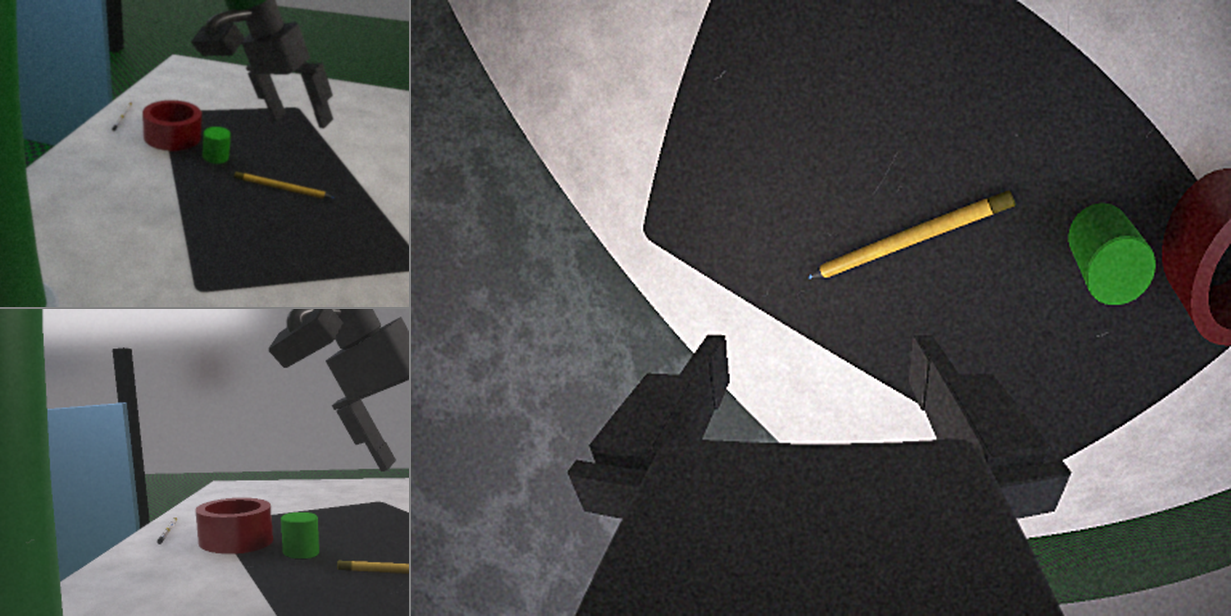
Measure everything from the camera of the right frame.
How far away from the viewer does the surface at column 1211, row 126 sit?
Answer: 13.5 cm
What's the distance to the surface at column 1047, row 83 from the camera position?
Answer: 16.4 cm
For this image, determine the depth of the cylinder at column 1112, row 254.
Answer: 16.6 cm
